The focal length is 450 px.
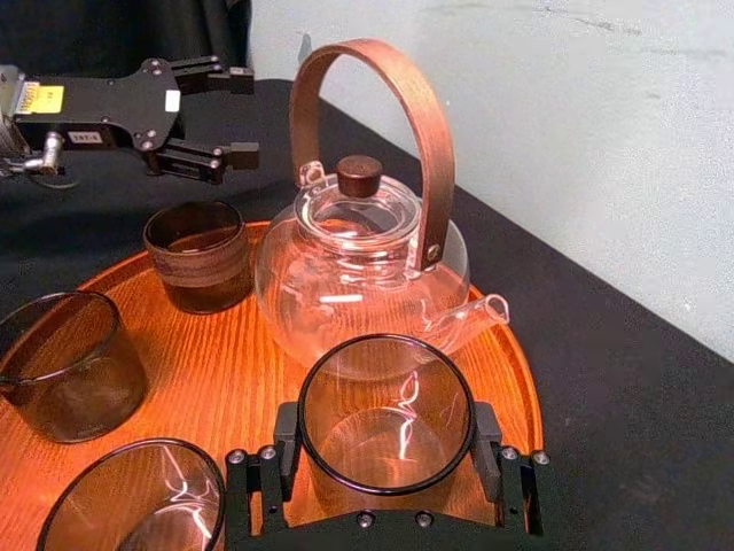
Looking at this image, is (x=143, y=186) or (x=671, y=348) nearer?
(x=671, y=348)

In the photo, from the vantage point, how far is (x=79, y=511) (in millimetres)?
180

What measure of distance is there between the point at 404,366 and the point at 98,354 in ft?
0.53

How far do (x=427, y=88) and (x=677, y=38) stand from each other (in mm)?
189

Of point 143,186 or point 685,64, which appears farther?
point 143,186

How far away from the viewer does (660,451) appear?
260 mm

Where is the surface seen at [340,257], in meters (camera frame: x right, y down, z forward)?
(-0.017, -0.014, 0.258)

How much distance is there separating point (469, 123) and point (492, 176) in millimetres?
60

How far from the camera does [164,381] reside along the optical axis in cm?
29.1

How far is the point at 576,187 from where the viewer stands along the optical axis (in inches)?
14.92

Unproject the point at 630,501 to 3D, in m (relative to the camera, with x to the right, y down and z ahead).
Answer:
(0.139, 0.116, 0.238)

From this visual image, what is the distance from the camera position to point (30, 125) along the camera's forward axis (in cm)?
28.6

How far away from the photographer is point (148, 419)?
0.27 meters

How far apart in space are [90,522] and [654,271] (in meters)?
0.39

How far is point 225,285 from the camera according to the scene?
329 millimetres

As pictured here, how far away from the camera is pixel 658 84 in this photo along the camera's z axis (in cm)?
29.6

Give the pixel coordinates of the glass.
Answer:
[388, 443]

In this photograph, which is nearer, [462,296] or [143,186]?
[462,296]
